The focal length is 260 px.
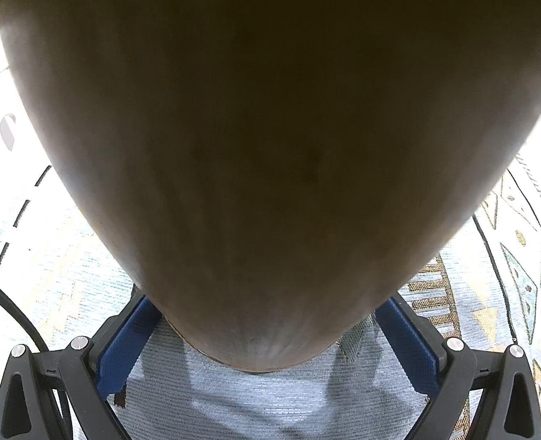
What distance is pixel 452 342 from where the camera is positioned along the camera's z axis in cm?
6.6

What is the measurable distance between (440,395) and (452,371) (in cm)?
1.1

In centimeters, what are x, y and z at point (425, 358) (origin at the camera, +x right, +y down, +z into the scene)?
(5.3, 4.7, 6.6)

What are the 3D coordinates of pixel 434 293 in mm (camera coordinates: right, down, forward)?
(87, 39, 112)

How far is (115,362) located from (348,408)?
0.09 metres

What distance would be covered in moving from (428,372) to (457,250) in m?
0.09

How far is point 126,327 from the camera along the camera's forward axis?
0.254 feet

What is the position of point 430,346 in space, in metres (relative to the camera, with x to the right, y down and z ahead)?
(0.054, 0.043, 0.067)

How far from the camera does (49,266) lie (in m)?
0.11

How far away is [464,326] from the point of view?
0.10 meters

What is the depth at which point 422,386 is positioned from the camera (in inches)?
2.52

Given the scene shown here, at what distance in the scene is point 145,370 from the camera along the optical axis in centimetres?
9.0

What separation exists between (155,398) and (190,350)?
2.9 centimetres

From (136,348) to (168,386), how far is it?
2.4 centimetres

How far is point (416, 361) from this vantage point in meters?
0.07

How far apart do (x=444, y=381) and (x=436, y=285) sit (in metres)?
0.07

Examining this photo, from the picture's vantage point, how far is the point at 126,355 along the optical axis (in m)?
0.07

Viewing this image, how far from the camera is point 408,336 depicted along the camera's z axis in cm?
7.9
